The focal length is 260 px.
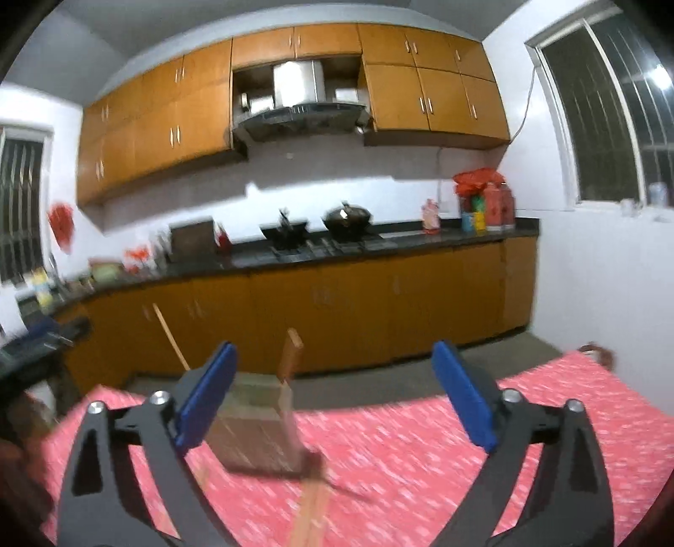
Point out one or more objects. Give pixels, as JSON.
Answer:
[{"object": "flat wooden stick", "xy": [290, 357]}]

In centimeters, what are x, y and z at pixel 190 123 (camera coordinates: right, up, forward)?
(-98.1, 101.6, 131.8)

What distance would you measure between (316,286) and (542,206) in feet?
5.41

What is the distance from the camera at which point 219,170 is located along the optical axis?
5.761 feet

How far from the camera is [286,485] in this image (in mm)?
259

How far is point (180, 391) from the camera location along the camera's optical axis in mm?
78

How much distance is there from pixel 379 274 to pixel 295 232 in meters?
0.56

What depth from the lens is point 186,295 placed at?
1.34 metres

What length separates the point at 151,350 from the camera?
55.25 inches

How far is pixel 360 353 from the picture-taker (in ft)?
4.94

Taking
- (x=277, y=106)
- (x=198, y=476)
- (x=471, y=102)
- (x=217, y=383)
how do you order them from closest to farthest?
1. (x=217, y=383)
2. (x=198, y=476)
3. (x=277, y=106)
4. (x=471, y=102)

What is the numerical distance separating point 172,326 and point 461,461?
5.395 feet

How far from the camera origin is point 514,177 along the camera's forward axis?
1578 millimetres

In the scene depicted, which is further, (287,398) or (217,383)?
(287,398)

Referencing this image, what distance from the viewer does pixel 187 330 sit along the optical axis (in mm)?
1389

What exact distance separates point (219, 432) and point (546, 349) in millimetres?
1996

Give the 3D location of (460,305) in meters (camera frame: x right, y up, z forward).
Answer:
(0.777, -0.193, 1.486)

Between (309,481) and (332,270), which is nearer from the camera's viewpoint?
(309,481)
